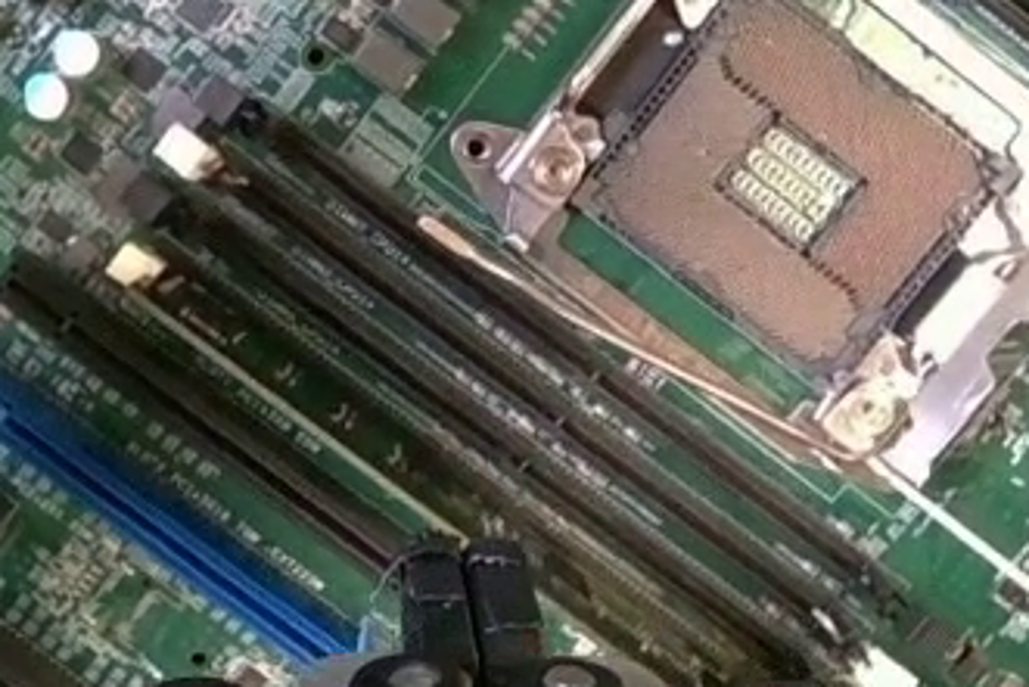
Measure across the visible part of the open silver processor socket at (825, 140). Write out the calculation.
Real span ≈ 7.6 cm
Endpoints: (661, 353), (929, 7)
Span in pixels = √((929 - 661)² + (353 - 7)²) = 438 px
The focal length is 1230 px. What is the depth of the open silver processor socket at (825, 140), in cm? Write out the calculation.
Depth = focal length · real span / span in pixels = 1230 · 7.6 / 438 = 21.3 cm
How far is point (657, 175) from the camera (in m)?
0.213
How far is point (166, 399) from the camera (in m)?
0.214
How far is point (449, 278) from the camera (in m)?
0.214
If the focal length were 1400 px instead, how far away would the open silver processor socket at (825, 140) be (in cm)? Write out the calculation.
Depth = focal length · real span / span in pixels = 1400 · 7.6 / 438 = 24.3 cm
